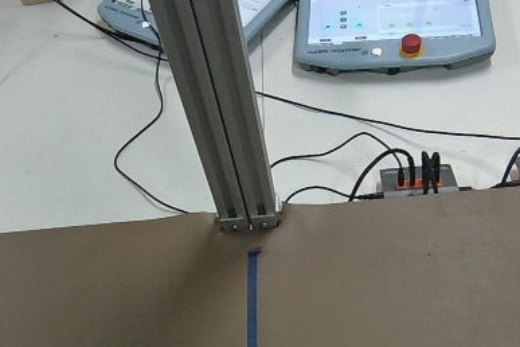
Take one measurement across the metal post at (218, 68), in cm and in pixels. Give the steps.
Physical span ≈ 6.1 cm
Edge pixels: (176, 82), (246, 60)
Span in the image = √((246 - 176)² + (82 - 60)²) = 73 px
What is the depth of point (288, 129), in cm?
88.3
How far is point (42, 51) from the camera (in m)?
1.03
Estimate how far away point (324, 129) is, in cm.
87.6
